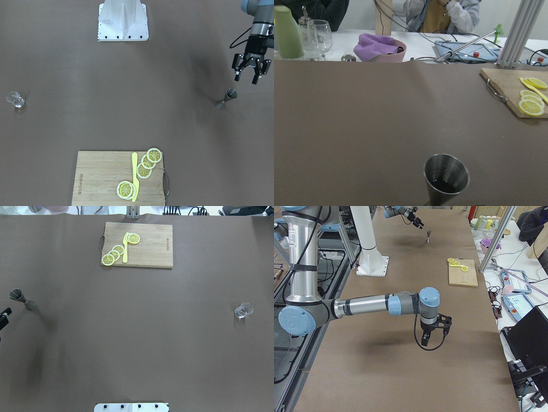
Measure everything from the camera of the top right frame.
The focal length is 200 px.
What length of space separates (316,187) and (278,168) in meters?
0.07

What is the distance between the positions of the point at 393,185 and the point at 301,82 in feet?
1.21

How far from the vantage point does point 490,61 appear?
97.5cm

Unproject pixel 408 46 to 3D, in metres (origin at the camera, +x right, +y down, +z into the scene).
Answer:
(-0.017, -0.320, 1.101)

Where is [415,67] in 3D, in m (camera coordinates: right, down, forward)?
(0.015, -0.122, 0.657)

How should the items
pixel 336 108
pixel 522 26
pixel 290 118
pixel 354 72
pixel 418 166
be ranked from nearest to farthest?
pixel 418 166 < pixel 290 118 < pixel 336 108 < pixel 354 72 < pixel 522 26

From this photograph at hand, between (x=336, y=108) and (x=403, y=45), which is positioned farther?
(x=403, y=45)

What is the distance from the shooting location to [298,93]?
477mm

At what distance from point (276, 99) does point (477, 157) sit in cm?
45.0

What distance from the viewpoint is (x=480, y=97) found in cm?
55.4

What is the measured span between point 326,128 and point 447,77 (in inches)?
15.38

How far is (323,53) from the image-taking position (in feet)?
2.25

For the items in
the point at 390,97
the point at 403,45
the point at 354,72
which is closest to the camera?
the point at 390,97

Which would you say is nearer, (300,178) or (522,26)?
(300,178)

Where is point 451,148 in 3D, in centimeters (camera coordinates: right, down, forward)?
(7.9, 8.7, 38.9)

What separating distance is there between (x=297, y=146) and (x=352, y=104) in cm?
15.1

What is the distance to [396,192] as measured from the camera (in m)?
0.30

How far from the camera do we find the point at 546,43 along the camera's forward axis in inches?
57.76

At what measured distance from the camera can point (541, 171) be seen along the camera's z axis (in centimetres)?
36.9

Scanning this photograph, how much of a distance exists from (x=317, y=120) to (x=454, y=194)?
328mm

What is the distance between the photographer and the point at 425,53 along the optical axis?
41.16 inches

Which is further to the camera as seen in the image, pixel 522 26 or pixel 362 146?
pixel 522 26

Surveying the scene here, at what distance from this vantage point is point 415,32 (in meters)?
1.33
